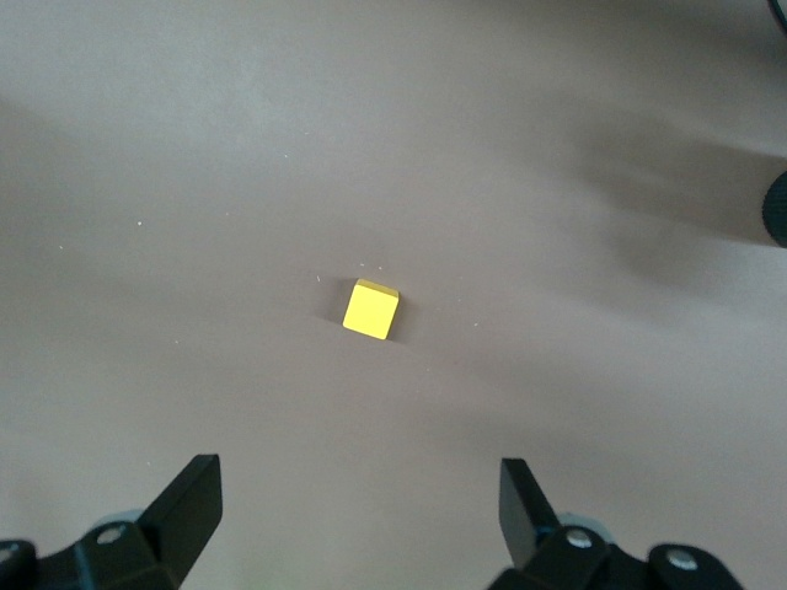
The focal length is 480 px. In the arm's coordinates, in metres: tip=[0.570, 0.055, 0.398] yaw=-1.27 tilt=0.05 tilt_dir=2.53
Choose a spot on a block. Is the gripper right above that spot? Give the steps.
Block: pixel (370, 310)
Spot straight below the gripper: (396, 304)
Offset right in the picture ~ -0.027 m
Offset up in the picture ~ -0.006 m
Picture right, in the arm's axes = (cos(yaw), sin(yaw)) = (cos(-1.27), sin(-1.27)) = (0.296, -0.955)
Picture up, in the arm's axes = (-sin(yaw), cos(yaw)) = (0.955, 0.296)
Move = offset right * picture right + offset up * picture up = -0.027 * (0.296, -0.955) + (-0.006) * (0.955, 0.296) = (-0.014, 0.024) m
Goal = tip + move = (0.570, 0.055) + (-0.014, 0.024) = (0.556, 0.079) m
Distance to move = sqrt((-0.014)**2 + 0.024**2) = 0.028 m
Lined up (within 0.02 m)? 0.028 >= 0.02, so no
